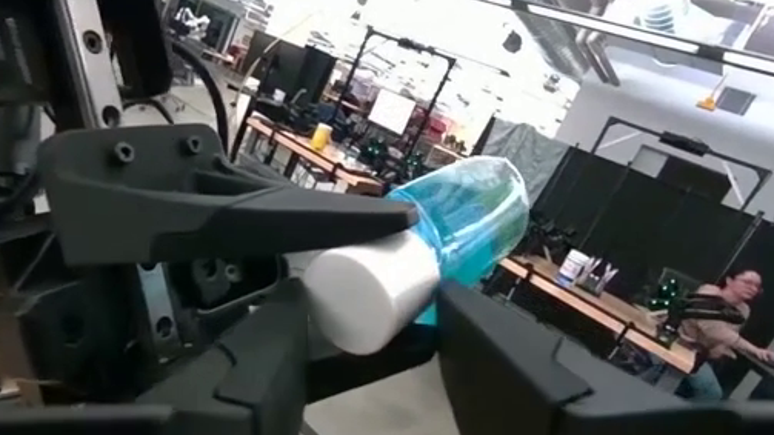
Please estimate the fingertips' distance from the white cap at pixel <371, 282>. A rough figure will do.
Approximately 0.02 m
